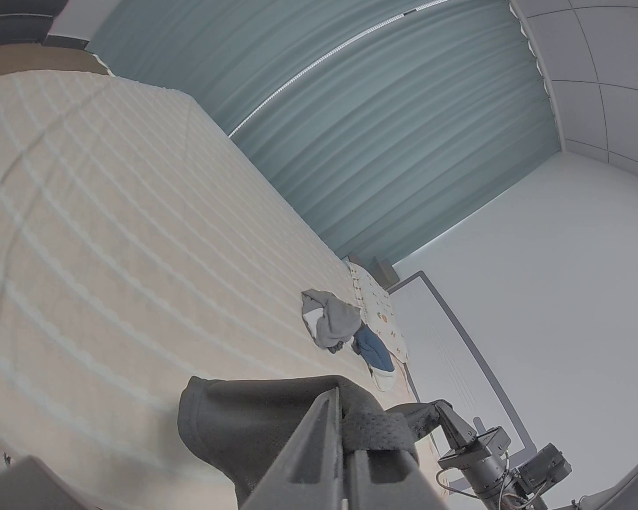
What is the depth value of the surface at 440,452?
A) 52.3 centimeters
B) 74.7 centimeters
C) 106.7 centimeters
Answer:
B
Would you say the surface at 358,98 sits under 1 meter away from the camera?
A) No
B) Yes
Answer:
A
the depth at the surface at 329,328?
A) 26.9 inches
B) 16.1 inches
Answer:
A
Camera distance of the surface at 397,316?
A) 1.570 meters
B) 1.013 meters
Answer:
A
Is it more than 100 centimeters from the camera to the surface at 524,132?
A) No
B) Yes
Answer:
B
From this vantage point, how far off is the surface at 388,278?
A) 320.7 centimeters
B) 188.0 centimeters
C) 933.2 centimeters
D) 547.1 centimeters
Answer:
B
